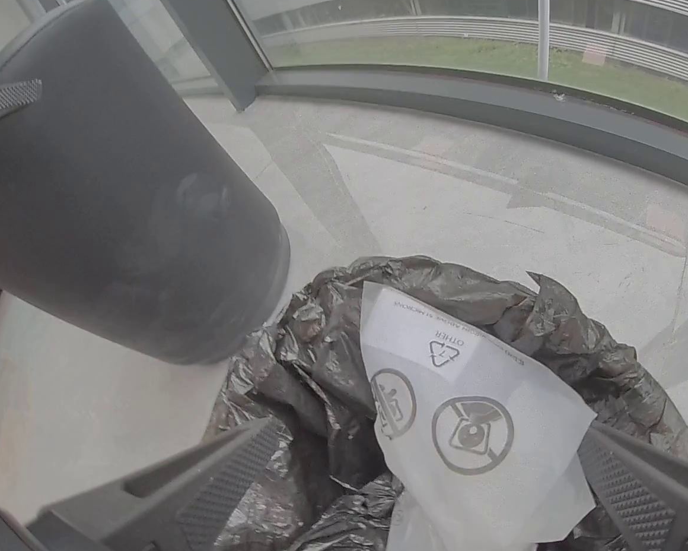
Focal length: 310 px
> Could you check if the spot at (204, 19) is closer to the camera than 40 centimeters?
No
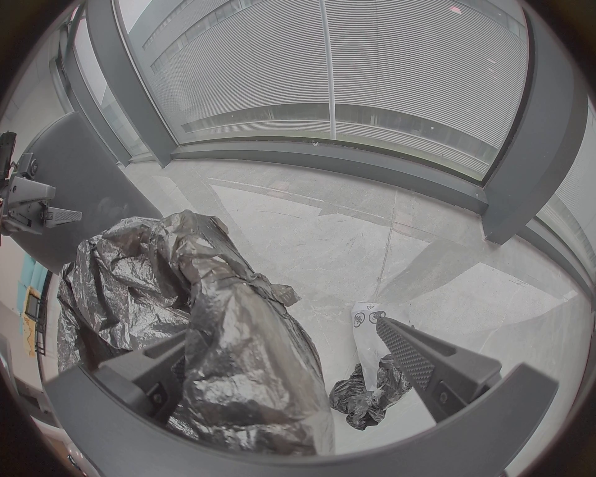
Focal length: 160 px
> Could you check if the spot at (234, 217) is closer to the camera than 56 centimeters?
Yes
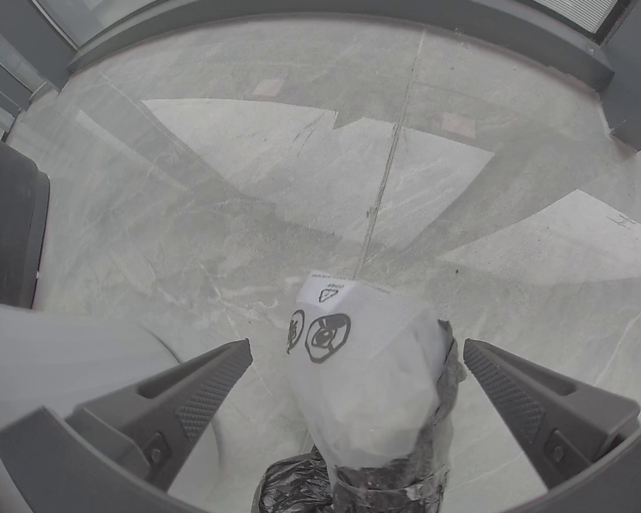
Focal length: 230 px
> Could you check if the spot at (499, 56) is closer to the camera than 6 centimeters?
No
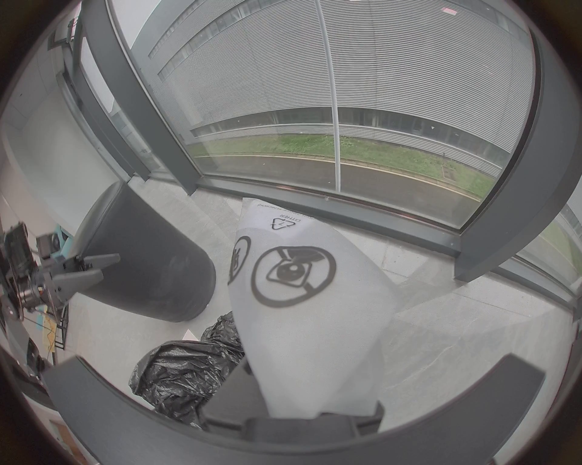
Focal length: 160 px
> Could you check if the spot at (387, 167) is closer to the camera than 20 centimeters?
No
